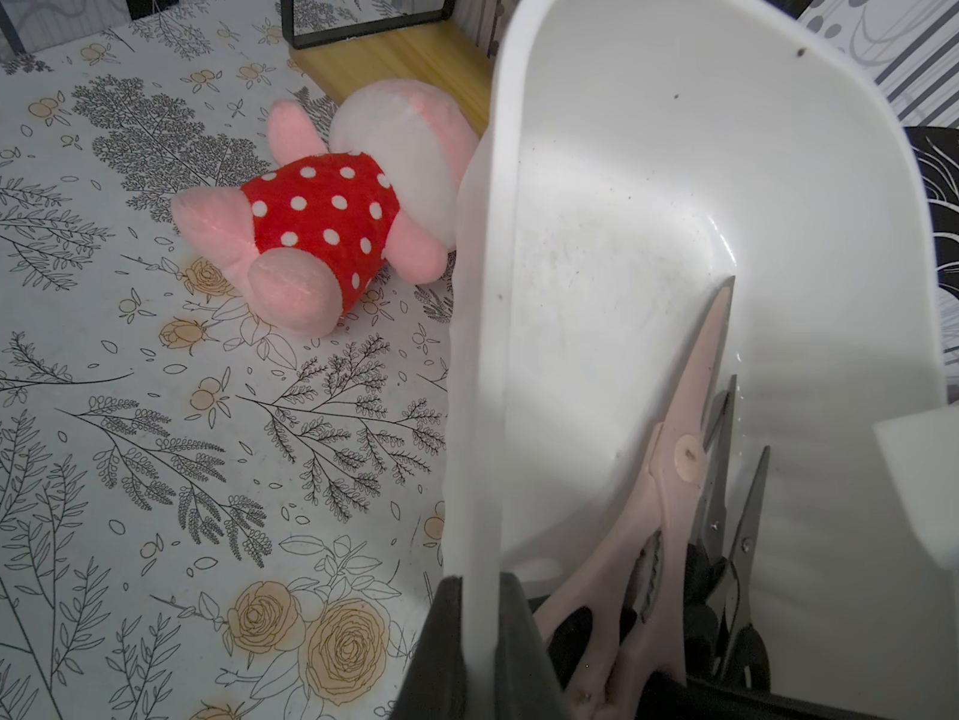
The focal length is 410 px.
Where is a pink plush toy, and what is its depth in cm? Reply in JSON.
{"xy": [299, 236], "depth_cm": 19.6}
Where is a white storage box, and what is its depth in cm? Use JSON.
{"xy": [694, 151], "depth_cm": 15.3}
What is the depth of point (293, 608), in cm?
18.4
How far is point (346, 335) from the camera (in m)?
0.249
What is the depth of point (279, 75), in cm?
31.9
